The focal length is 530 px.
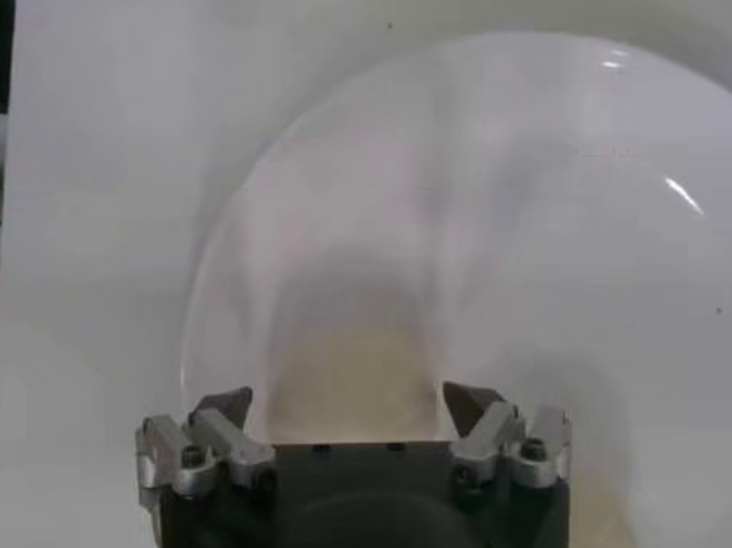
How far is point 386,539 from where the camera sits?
0.400ft

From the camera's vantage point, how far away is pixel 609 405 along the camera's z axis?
0.265 metres

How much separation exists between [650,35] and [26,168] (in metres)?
0.334

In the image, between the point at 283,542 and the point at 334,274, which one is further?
the point at 334,274

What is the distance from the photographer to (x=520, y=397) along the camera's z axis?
10.41 inches

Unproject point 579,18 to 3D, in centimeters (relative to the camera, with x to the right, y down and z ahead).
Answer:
(11.1, -13.3, 28.0)

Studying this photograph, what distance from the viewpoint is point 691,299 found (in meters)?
0.268

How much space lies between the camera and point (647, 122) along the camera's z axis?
0.871 ft

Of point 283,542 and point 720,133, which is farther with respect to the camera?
point 720,133

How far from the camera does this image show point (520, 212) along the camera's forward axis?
0.268 meters

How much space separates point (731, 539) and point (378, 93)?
27.6 cm

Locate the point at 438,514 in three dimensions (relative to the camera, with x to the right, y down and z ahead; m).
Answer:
(0.018, 0.061, 0.132)

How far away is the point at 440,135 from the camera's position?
0.864 ft

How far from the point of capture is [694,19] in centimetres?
28.1

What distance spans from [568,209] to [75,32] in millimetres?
276

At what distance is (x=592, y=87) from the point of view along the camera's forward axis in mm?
263

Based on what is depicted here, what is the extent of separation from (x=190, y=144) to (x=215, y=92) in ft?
0.101

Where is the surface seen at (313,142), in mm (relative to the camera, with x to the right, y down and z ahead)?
(-25, -62, 250)

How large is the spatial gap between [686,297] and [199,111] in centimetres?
26.6

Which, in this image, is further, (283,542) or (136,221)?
(136,221)

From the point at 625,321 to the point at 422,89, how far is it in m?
0.153
